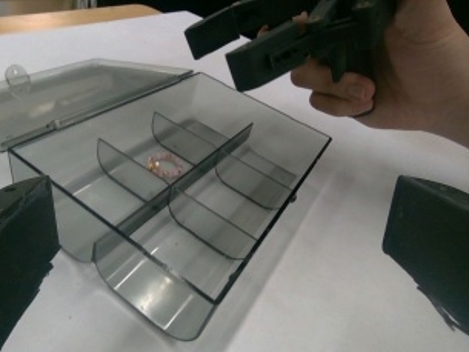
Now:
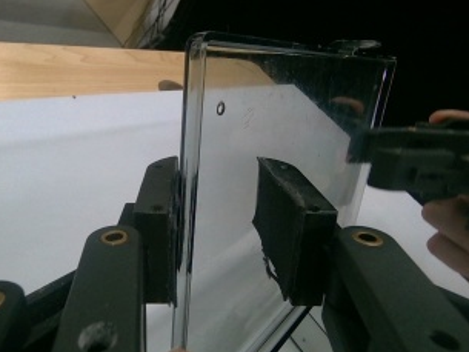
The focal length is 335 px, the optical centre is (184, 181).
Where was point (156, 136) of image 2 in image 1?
[39, 55]
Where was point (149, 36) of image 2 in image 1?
hidden
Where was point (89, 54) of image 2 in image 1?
out of view
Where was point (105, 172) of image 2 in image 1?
out of view
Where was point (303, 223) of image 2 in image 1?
on the gripper
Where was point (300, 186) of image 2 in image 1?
on the gripper
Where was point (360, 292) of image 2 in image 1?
on the gripper
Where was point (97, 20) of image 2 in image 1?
hidden
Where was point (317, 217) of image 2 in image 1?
on the gripper
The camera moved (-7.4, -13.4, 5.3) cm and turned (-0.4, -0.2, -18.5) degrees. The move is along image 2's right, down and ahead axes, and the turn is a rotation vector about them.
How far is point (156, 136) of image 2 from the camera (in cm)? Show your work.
Match in image 1: (39, 55)
Lens distortion: small
Corrected for the turn = (39, 55) rotated by (0.4, 0.2, 18.5) degrees = (88, 13)
Parallax in y = 13 - 136 = -123 px
Pixels from centre = 13 - 181 = -168 px
Depth = (focal length · move down - pixels from centre · move ahead) / parallax = (335 · (-13.4) - (-168) · 5.3) / (-123) = (-4489 - (-890.4)) / (-123) = -3598.6 / (-123) = 29.3 cm
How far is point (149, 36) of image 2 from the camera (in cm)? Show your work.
Match in image 1: hidden, so can't triangulate
Estimated depth ≈ 152.3 cm
